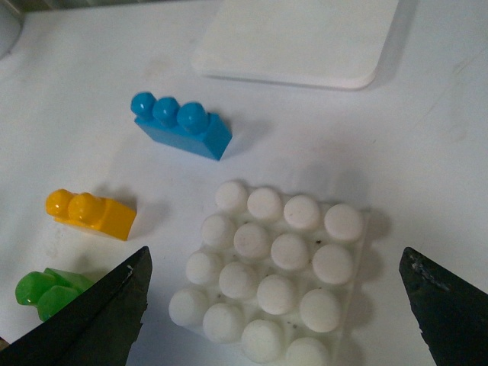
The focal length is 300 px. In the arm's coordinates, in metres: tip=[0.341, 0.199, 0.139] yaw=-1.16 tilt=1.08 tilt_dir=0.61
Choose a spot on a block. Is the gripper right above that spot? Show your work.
Block: at (185, 127)
Where the gripper would land: (316, 307)
Offset right in the picture ≈ -0.095 m
Offset up in the picture ≈ 0.148 m
Picture right, in the arm's axes = (cos(yaw), sin(yaw)) = (cos(-1.16), sin(-1.16)) = (0.399, -0.917)
Picture up, in the arm's axes = (-sin(yaw), cos(yaw)) = (0.917, 0.399)
Move = offset right × picture right + offset up × picture up = -0.095 × (0.399, -0.917) + 0.148 × (0.917, 0.399) = (0.098, 0.146) m
Target = tip + move = (0.341, 0.199) + (0.098, 0.146) = (0.439, 0.345) m
Distance to move = √(0.098² + 0.146²) = 0.176 m
Lined up (within 0.02 m)? 0.176 ≥ 0.02, so no
